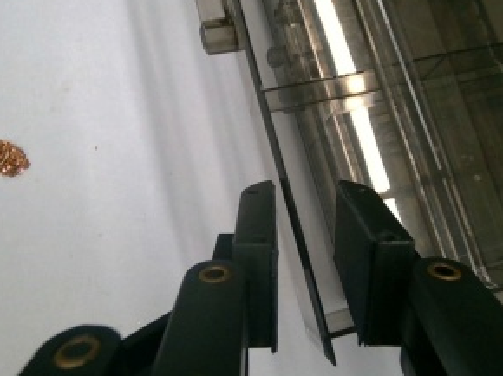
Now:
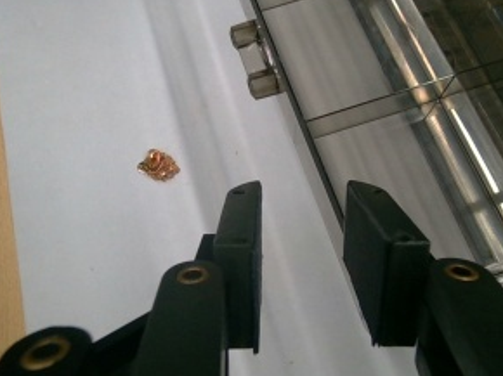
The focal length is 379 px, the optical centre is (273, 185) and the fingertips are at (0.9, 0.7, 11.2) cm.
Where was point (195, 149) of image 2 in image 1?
[51, 141]
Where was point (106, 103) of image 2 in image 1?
out of view
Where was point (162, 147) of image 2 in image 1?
[11, 138]
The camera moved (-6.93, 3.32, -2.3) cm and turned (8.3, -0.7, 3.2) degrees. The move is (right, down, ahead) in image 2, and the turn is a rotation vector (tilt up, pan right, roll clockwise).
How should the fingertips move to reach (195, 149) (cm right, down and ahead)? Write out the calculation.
Match in image 1: (51, 141)
Lens distortion: small
Without the rotation = (51, 141) rotated by (-8.3, 0.7, -3.2) degrees = (57, 208)
Shift in x = 57 - 195 = -138 px
Pixels from centre = 57 - 273 = -216 px
Depth = (focal length * move right - pixels from centre * move ahead) / shift = (379 * (-6.93) - (-216) * (-2.3)) / (-138) = (-2626.47 - 496.8) / (-138) = -3123.27 / (-138) = 22.6 cm
Right of the camera = (x - centre x) * depth / focal length = (195 - 273) * 22.6 / 379 = -4.7 cm
Down from the camera = (y - centre y) * depth / focal length = (149 - 185) * 22.6 / 379 = -2.1 cm
Offset = (right, down, depth) - fingertips = (-4.7, -2.1, 22.6) - (0.9, 0.7, 11.2) = (-5.6, -2.8, 11.4) cm
Is that point where the fingertips would close? no
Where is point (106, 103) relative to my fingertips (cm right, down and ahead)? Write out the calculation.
Match in image 1: out of view, so can't triangulate
Estimated depth ≈ 22.9 cm
Right of the camera = (x - centre x) * depth / focal length = (106 - 273) * 22.9 / 379 = -10.1 cm
Down from the camera = (y - centre y) * depth / focal length = (103 - 185) * 22.9 / 379 = -5.0 cm
Offset = (right, down, depth) - fingertips = (-10.1, -5.0, 22.9) - (0.9, 0.7, 11.2) = (-11.0, -5.7, 11.7) cm
Is that point where the fingertips would close? no
